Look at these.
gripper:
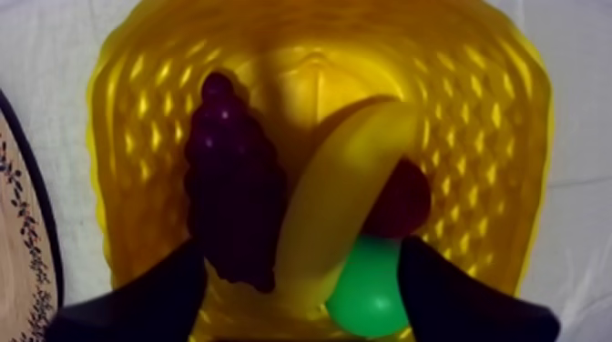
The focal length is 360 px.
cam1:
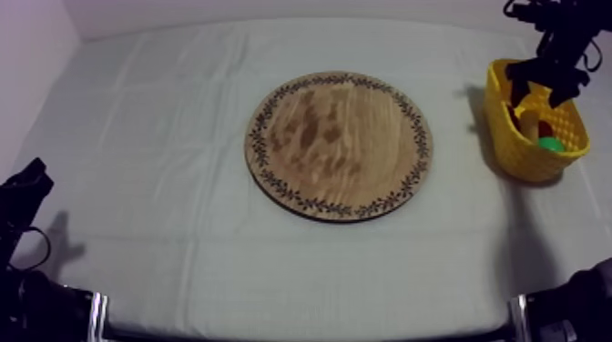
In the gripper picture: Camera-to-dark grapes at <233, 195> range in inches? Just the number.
6.4
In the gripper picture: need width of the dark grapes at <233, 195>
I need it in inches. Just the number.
2.0
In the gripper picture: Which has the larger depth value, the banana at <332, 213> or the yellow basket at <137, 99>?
banana
